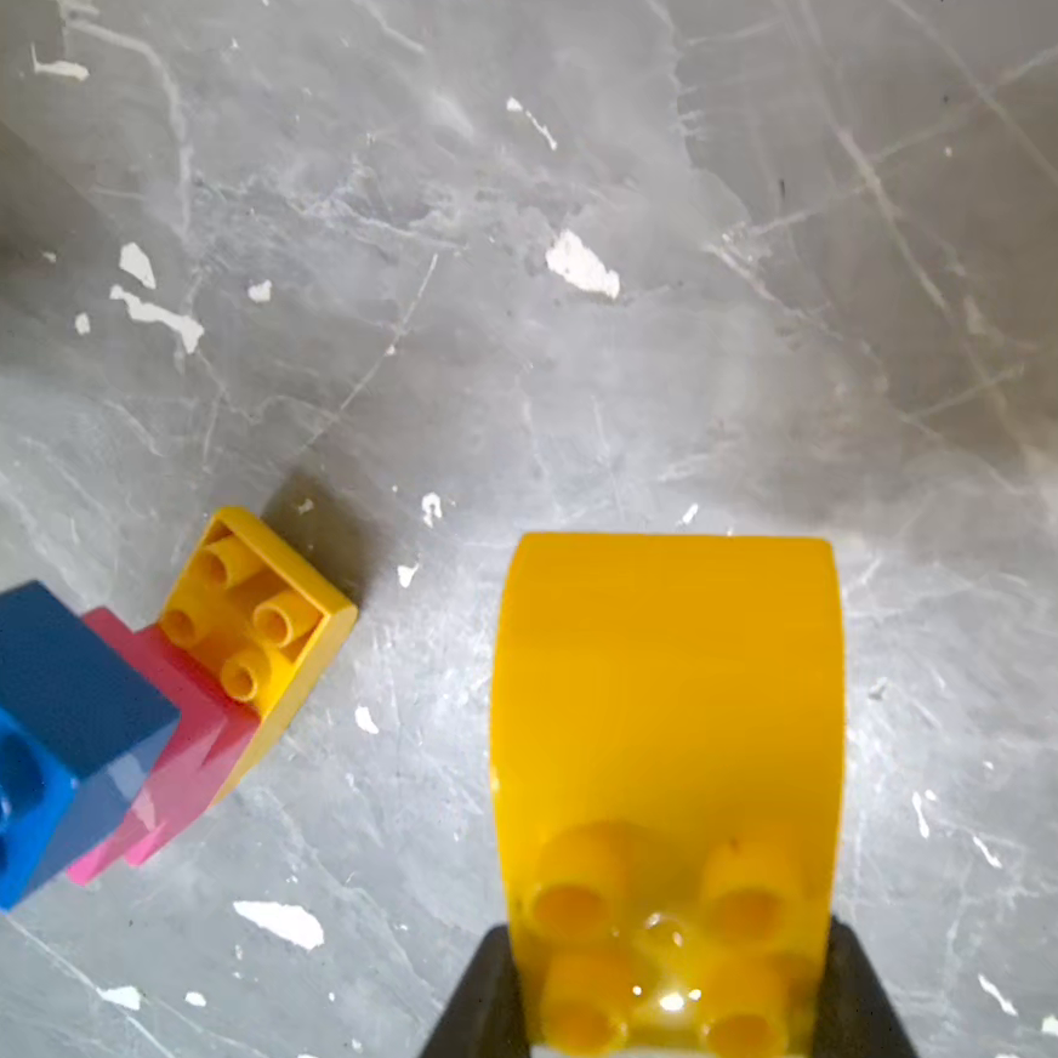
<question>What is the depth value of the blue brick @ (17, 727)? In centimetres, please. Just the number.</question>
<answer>11.5</answer>
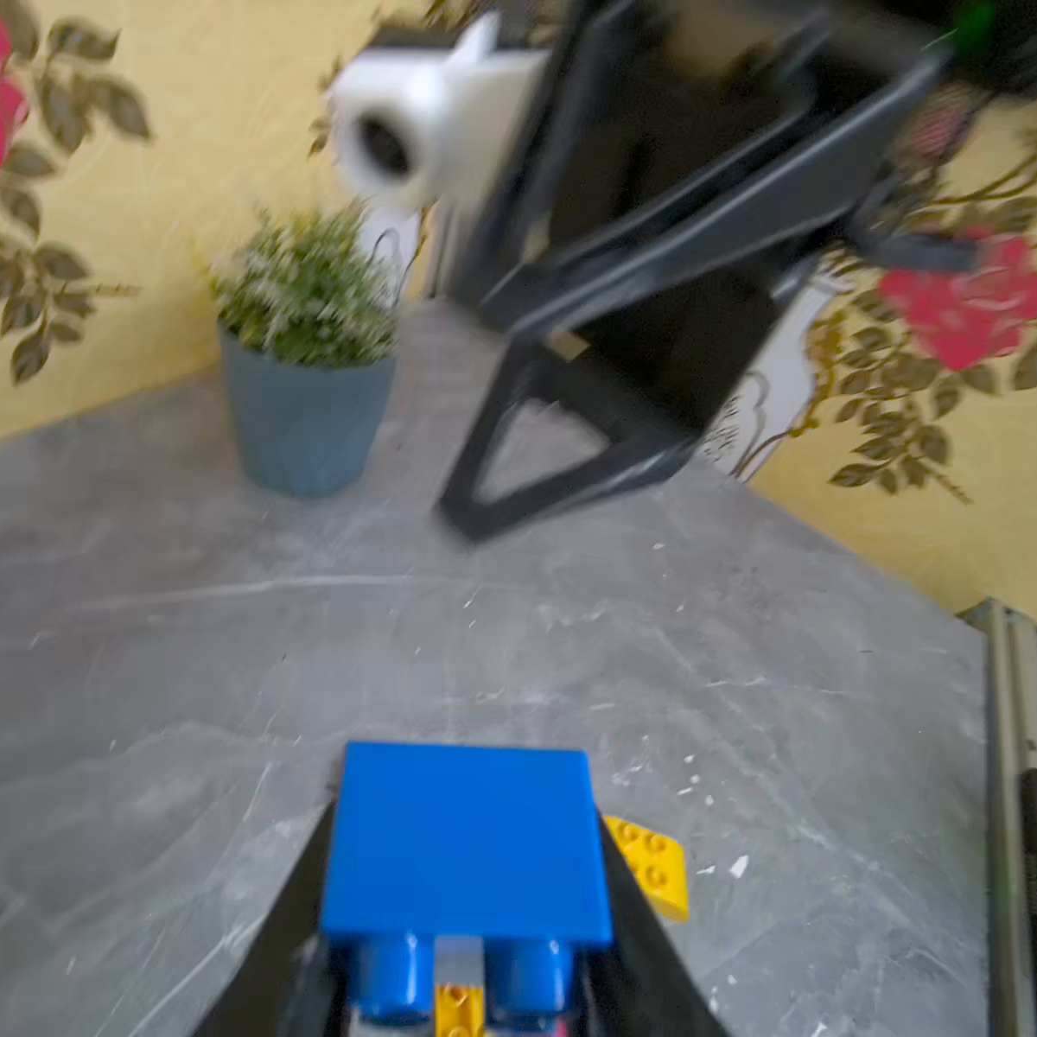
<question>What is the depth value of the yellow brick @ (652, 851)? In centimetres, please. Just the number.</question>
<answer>31.4</answer>
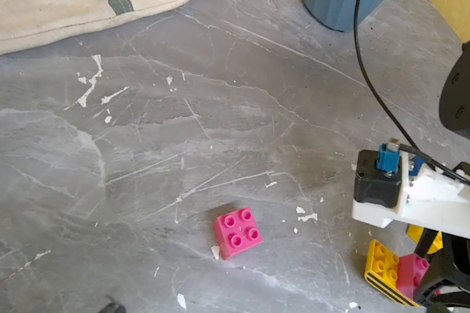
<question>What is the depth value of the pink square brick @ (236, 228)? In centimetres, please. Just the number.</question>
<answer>25.3</answer>
